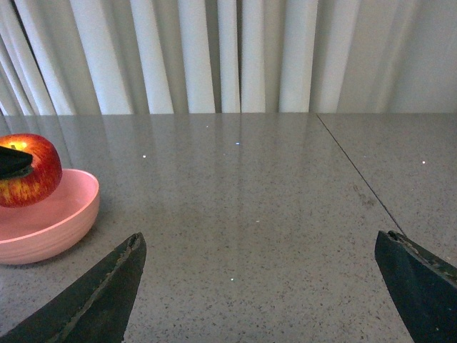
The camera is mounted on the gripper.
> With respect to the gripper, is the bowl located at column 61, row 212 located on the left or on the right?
left
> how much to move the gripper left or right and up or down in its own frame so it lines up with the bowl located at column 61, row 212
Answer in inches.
left: 8.7, down: 5.9
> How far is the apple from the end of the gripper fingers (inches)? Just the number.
10.4
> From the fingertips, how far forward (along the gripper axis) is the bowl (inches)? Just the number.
8.2
